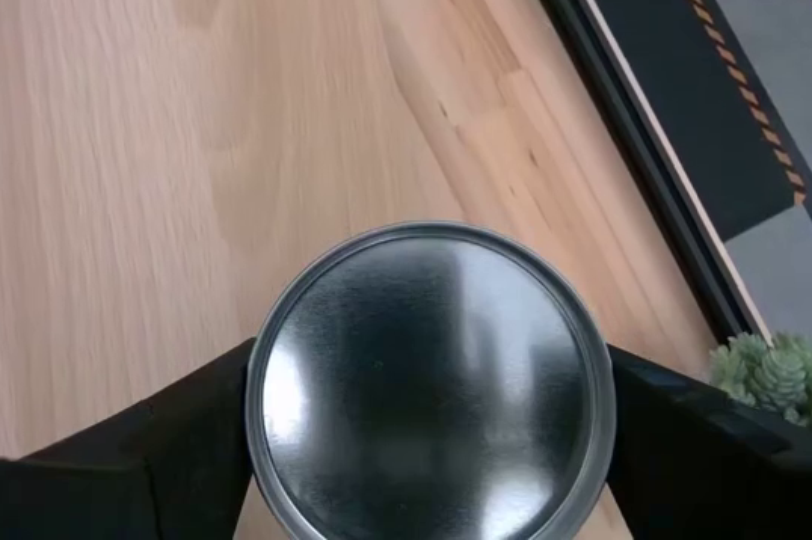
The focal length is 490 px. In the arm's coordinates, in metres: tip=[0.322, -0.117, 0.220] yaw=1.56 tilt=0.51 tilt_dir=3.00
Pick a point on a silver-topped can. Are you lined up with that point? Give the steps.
Silver-topped can: at (429, 382)
Where the gripper would land: (426, 354)
Gap right in the picture ≈ -0.002 m
Gap up in the picture ≈ -0.004 m
Picture right, in the arm's axes = (cos(yaw), sin(yaw)) = (cos(1.56), sin(1.56)) = (0.011, 1.000)
Picture up, in the arm's axes = (-sin(yaw), cos(yaw)) = (-1.000, 0.011)
Move = gap right · picture right + gap up · picture up = -0.002 · (0.011, 1.000) + (-0.004) · (-1.000, 0.011) = (0.004, -0.002) m
Goal = tip + move = (0.322, -0.117) + (0.004, -0.002) = (0.326, -0.119) m
Distance to move = √(0.004² + (-0.002)²) = 0.004 m
Lined up (within 0.02 m)? 0.004 < 0.02, so yes
